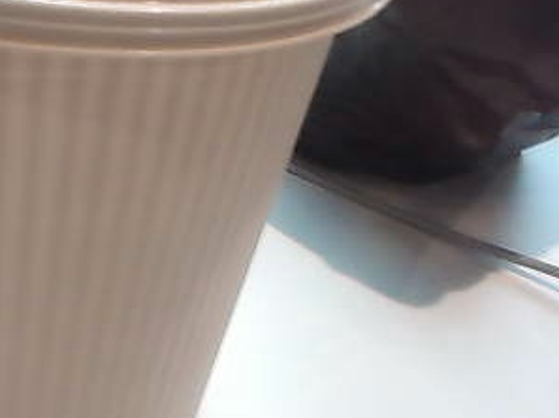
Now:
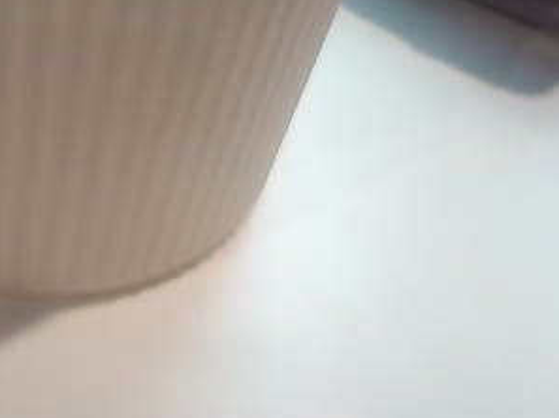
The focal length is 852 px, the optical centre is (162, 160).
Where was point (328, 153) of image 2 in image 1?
[250, 379]
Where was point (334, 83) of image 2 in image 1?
[259, 308]
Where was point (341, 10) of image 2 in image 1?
[267, 226]
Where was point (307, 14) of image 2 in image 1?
[203, 338]
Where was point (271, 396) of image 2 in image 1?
out of view
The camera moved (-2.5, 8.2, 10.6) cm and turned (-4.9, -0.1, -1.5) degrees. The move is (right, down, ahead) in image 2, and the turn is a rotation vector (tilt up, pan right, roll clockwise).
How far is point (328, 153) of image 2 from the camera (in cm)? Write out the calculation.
Match in image 1: (250, 379)
Lens distortion: small
With the camera's turn undone = (250, 379) rotated by (4.9, 0.1, 1.5) degrees = (245, 305)
Parallax in y = 305 - 153 = 152 px
Pixels from centre = 305 - 160 = 145 px
Depth = (focal length · move down - pixels from centre · move ahead) / parallax = (852 · 8.2 - 145 · 10.6) / 152 = (6986.4 - 1537) / 152 = 5449.4 / 152 = 35.9 cm
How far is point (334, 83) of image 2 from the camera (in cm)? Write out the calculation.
Match in image 1: (259, 308)
Lens distortion: small
With the camera's turn undone = (259, 308) rotated by (4.9, 0.1, 1.5) degrees = (256, 236)
Parallax in y = 236 - 83 = 153 px
Pixels from centre = 236 - 160 = 76 px
Depth = (focal length · move down - pixels from centre · move ahead) / parallax = (852 · 8.2 - 76 · 10.6) / 153 = (6986.4 - 805.6) / 153 = 6180.8 / 153 = 40.4 cm
